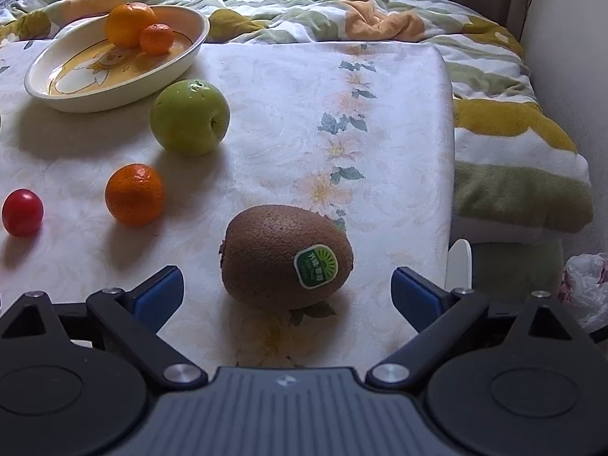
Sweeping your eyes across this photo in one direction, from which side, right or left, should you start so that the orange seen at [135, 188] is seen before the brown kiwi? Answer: left
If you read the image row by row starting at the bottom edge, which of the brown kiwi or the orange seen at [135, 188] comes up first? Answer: the brown kiwi
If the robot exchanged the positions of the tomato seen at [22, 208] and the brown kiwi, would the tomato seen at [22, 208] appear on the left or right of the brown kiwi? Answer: right
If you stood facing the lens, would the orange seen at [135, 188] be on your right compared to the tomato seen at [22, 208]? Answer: no
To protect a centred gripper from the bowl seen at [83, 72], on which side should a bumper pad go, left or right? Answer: left
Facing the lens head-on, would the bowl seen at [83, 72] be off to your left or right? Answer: right
